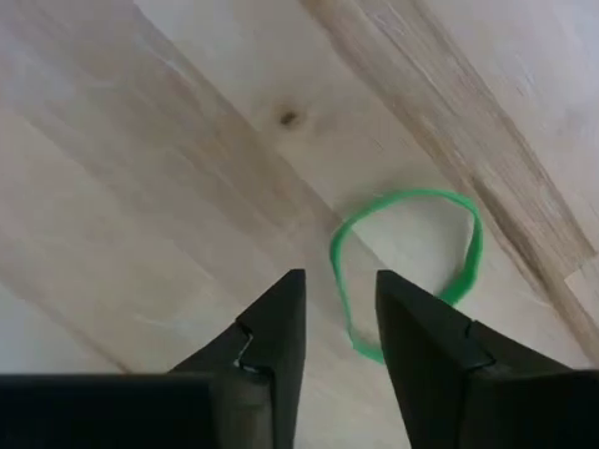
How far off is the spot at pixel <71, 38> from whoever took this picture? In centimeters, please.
10.7 cm
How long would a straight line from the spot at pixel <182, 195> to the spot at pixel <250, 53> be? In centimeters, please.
4.6 cm
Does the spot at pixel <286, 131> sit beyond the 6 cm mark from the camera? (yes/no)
yes
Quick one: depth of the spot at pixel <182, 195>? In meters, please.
0.124 m
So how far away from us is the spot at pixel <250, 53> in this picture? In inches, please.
4.3 in
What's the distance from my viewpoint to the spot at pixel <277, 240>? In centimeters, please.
13.1 cm
